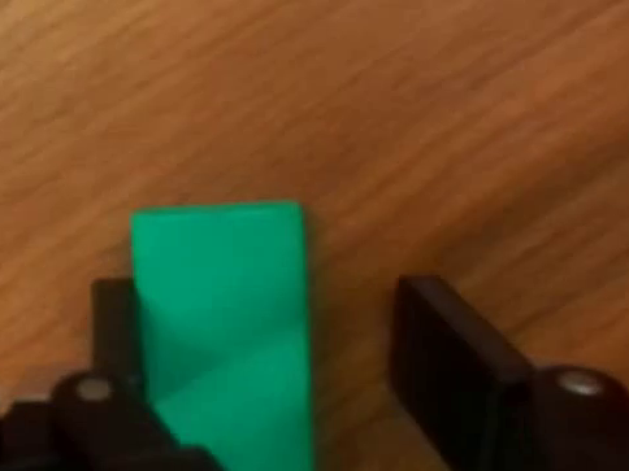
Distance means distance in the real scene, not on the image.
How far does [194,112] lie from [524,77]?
0.060 metres

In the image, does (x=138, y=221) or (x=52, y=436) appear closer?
(x=52, y=436)

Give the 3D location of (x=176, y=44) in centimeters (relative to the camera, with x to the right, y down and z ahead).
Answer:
(-2.6, -3.6, 17.8)

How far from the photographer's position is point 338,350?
18.9 cm

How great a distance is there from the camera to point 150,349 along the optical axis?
17.2cm

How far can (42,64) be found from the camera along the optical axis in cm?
17.5

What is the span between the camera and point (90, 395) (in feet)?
0.396

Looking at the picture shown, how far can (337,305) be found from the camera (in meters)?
0.188

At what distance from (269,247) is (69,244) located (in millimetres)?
40

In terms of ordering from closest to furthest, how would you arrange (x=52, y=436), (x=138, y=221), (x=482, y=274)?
(x=52, y=436) → (x=138, y=221) → (x=482, y=274)

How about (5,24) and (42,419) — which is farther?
(5,24)

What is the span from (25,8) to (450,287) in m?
0.092

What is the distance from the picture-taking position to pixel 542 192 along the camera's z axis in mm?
189

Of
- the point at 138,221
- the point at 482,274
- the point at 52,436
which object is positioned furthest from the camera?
the point at 482,274

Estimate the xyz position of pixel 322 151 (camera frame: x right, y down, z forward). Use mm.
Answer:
(1, -16, 184)

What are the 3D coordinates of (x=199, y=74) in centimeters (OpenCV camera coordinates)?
(-2.2, -3.0, 17.9)

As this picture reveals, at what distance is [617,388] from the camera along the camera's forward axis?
0.450 feet

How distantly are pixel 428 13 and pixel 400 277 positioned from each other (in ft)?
0.159

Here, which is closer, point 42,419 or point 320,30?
point 42,419

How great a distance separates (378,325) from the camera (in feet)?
0.622

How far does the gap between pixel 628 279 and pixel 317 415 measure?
0.206 ft

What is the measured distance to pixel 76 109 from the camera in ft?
0.580

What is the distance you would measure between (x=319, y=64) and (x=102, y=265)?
5.6 centimetres
